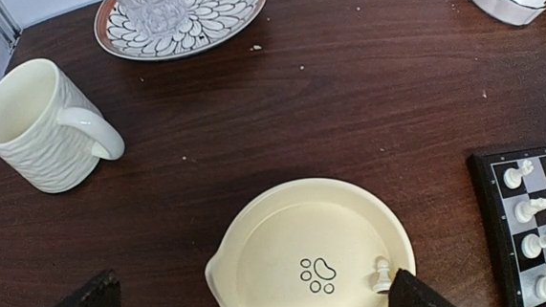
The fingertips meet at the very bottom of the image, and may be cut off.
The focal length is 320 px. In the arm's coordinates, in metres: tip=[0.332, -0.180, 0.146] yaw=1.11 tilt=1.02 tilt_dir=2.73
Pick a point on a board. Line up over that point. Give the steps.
Board: at (508, 236)
Going straight down, the gripper lands at: (269, 306)
Offset right in the picture ≈ 0.193 m
Offset up in the picture ≈ 0.028 m
Picture right, in the arm's axes = (cos(yaw), sin(yaw)) = (cos(1.11), sin(1.11)) = (0.445, 0.896)
Picture up, in the arm's axes = (-sin(yaw), cos(yaw)) = (-0.896, 0.445)
Move = offset right × picture right + offset up × picture up = 0.193 × (0.445, 0.896) + 0.028 × (-0.896, 0.445) = (0.061, 0.185) m
Goal = tip + move = (0.332, -0.180) + (0.061, 0.185) = (0.393, 0.005) m
Length of the move = √(0.061² + 0.185²) = 0.195 m
Lined up before the move (within 0.02 m)? 0.195 ≥ 0.02, so no
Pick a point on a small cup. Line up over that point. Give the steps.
Small cup: at (40, 123)
Going straight down, the gripper lands at: (269, 306)
Offset right in the picture ≈ -0.166 m
Offset up in the picture ≈ 0.106 m
Picture right, in the arm's axes = (cos(yaw), sin(yaw)) = (cos(1.11), sin(1.11)) = (0.445, 0.896)
Picture up, in the arm's axes = (-sin(yaw), cos(yaw)) = (-0.896, 0.445)
Move = offset right × picture right + offset up × picture up = -0.166 × (0.445, 0.896) + 0.106 × (-0.896, 0.445) = (-0.169, -0.102) m
Goal = tip + move = (0.332, -0.180) + (-0.169, -0.102) = (0.163, -0.282) m
Length of the move = √((-0.169)² + (-0.102)²) = 0.197 m
Lined up before the move (within 0.02 m)? 0.197 ≥ 0.02, so no
